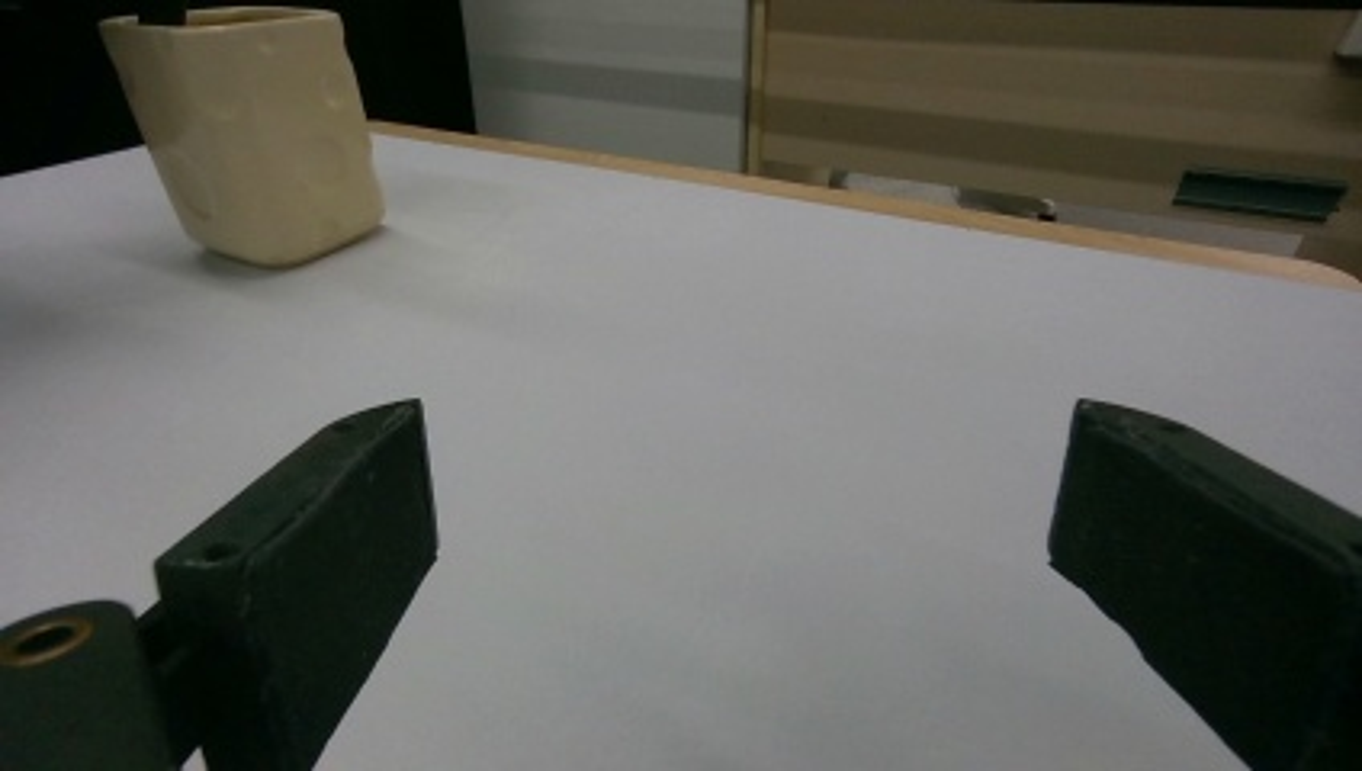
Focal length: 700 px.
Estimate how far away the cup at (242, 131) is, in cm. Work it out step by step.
Real span ≈ 10.0 cm
Edges: (151, 154), (360, 102)
Apparent span = √((360 - 151)² + (154 - 102)²) = 215 px
Depth = focal length · real span / apparent span = 700 · 10.0 / 215 = 32.6 cm
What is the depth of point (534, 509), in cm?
20.6
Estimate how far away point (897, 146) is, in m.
1.404
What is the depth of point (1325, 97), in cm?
105.4
